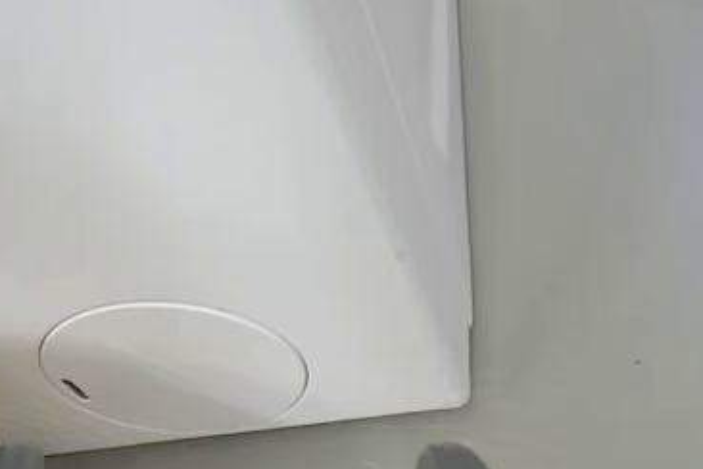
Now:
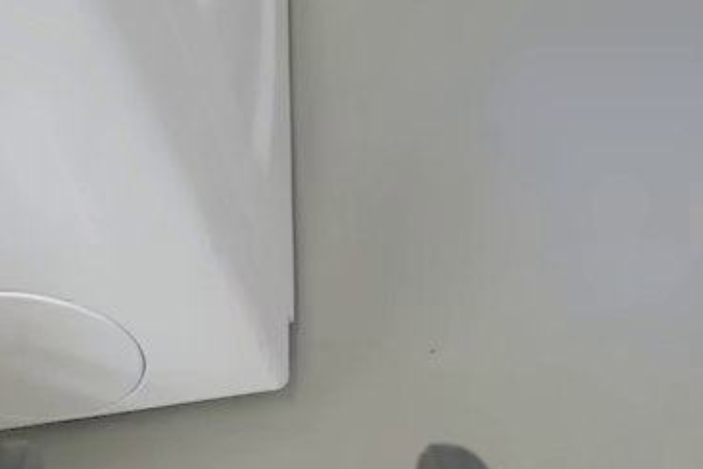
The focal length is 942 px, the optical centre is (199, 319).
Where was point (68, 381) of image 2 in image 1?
[221, 395]
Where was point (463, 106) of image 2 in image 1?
[664, 82]
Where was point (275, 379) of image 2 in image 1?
[456, 396]
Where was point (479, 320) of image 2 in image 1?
[693, 330]
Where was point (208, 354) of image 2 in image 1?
[378, 367]
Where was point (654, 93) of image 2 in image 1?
out of view
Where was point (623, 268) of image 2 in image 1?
out of view
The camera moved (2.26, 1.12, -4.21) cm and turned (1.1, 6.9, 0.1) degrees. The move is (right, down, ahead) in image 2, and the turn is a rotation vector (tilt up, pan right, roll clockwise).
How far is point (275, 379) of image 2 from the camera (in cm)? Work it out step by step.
In image 1: (456, 396)
Lens distortion: small
With the camera's turn undone = (456, 396) rotated by (-1.1, -6.9, -0.1) degrees = (338, 412)
Disparity in x = 338 - 275 = 63 px
Pixels from centre = 338 - 199 = 139 px
Depth = (focal length * move right - pixels from centre * move ahead) / disparity = (942 * 2.26 - 139 * (-4.21)) / 63 = (2128.92 - (-585.19)) / 63 = 2714.11 / 63 = 43.1 cm
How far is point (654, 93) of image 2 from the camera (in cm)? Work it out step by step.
In image 1: out of view, so can't triangulate
Estimated depth: about 48.1 cm
